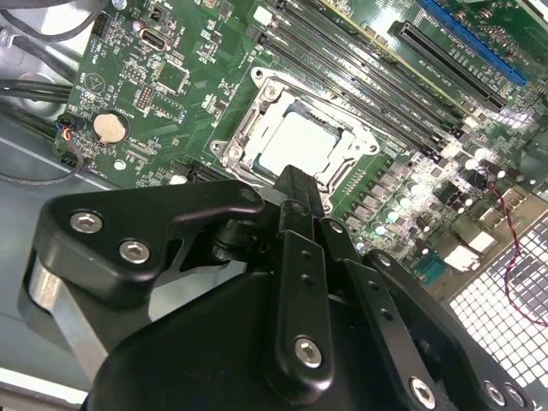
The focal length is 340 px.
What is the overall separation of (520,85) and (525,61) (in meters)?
0.041

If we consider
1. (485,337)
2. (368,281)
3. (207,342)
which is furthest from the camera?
(485,337)

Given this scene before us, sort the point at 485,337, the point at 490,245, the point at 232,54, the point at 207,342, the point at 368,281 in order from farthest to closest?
the point at 490,245
the point at 485,337
the point at 232,54
the point at 368,281
the point at 207,342

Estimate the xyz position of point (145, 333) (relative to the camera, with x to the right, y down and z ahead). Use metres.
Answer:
(-0.023, 0.024, 0.061)

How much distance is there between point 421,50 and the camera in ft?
0.680

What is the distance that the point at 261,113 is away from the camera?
0.733ft

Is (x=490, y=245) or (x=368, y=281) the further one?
(x=490, y=245)

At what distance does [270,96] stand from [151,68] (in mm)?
77

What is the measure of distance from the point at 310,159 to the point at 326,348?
0.592 ft

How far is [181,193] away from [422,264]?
10.11 inches

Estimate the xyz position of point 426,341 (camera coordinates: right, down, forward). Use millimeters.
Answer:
(43, 39, 94)

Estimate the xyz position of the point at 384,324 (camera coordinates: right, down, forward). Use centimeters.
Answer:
(2.6, 2.8, 7.9)

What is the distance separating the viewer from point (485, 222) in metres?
0.257

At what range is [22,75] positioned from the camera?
22.4cm

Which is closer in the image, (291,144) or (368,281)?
(368,281)

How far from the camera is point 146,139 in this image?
0.762 feet

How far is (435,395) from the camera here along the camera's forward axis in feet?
0.215

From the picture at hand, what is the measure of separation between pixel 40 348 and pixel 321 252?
122mm

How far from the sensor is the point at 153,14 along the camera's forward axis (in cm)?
19.4

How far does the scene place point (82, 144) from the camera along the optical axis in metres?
0.232

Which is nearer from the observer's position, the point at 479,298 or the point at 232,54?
the point at 232,54

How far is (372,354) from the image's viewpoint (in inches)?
2.87

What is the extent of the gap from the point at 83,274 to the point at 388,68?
21.0 centimetres
